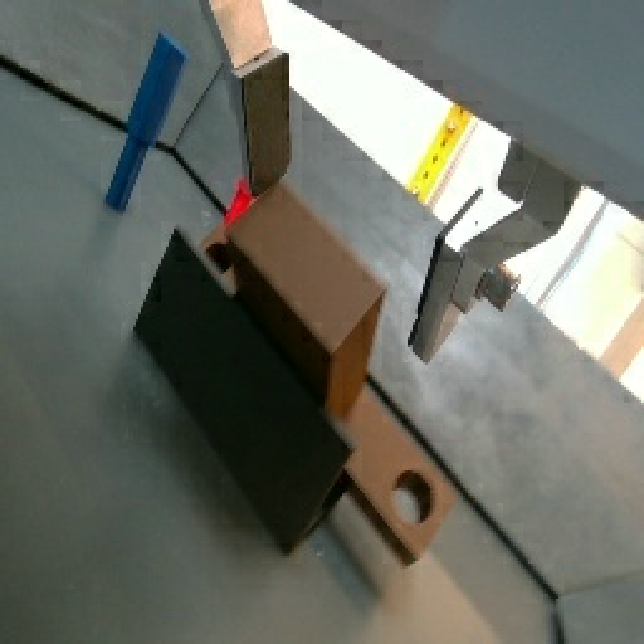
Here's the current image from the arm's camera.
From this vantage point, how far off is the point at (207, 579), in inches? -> Approx. 5.4 inches
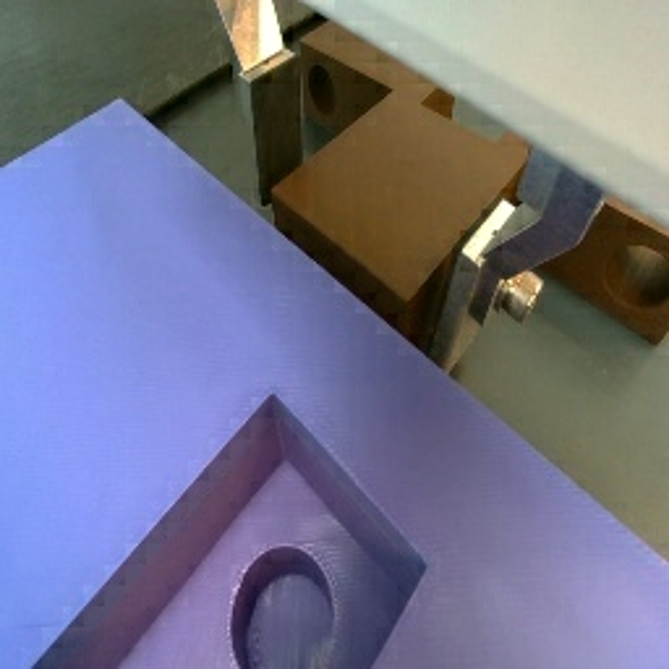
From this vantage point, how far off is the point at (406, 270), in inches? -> Approx. 4.8 inches
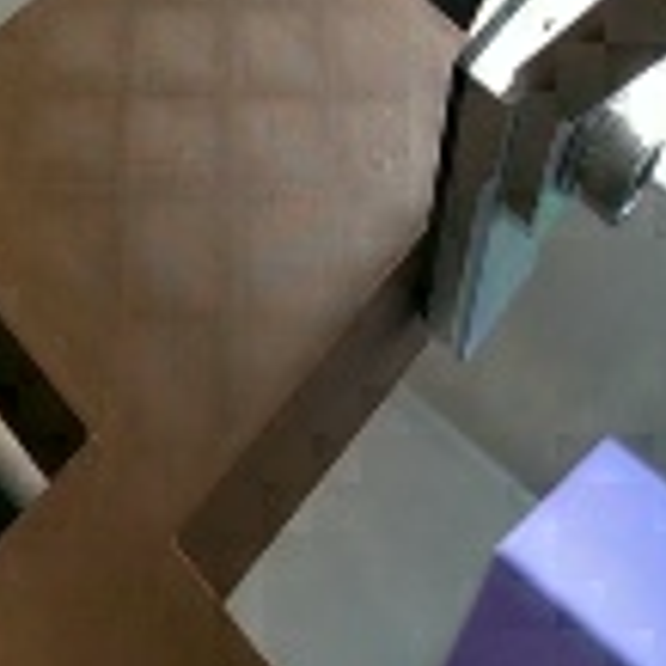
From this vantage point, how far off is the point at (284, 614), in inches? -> Approx. 11.2 inches
